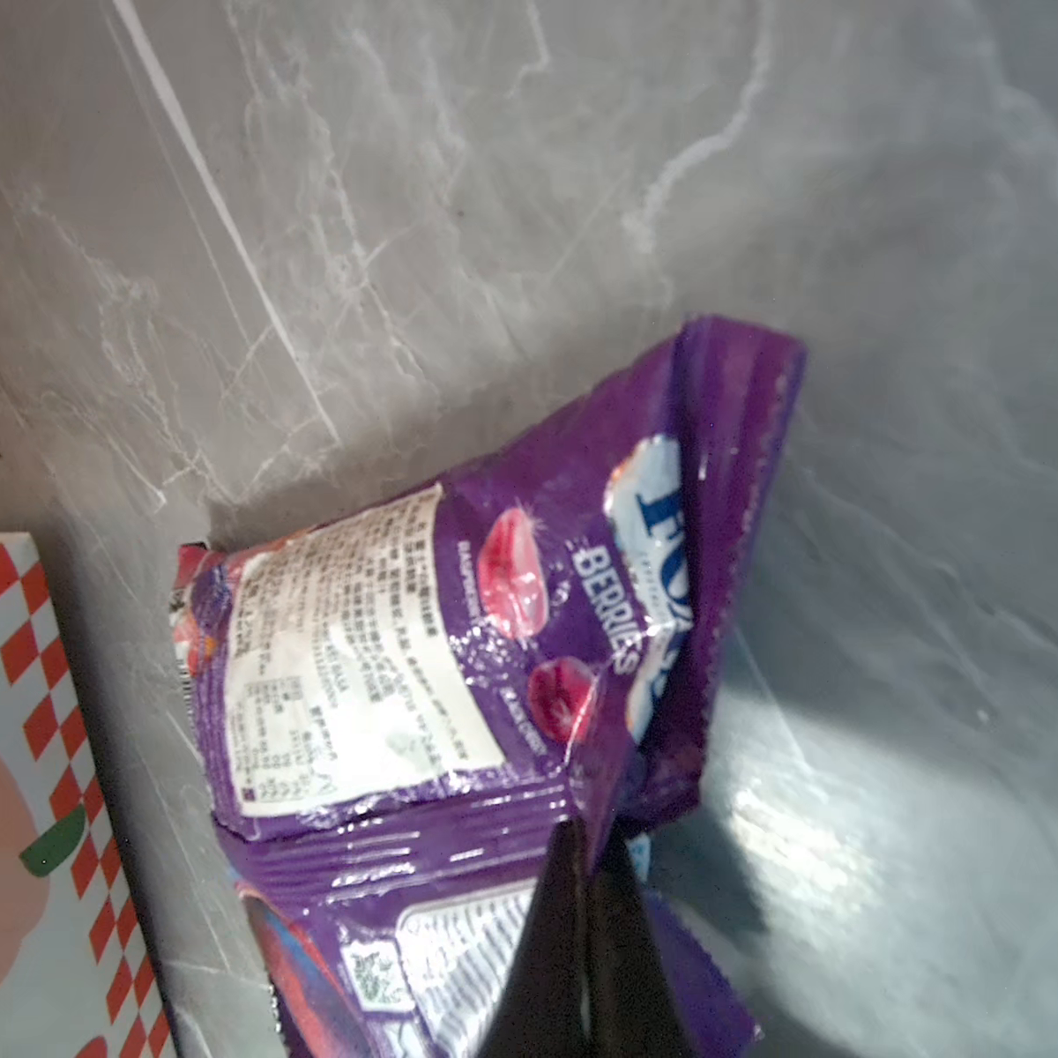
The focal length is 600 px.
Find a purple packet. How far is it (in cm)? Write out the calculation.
Location: (450, 644)
Endpoints: (458, 467), (612, 815)
Span in the image = √((612 - 458)² + (815 - 467)²) = 381 px
Real span ≈ 5.9 cm
Depth = focal length × real span / span in the image = 600 × 5.9 / 381 = 9.3 cm
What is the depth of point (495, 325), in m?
0.121
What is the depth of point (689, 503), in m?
0.090
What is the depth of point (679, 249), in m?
0.104
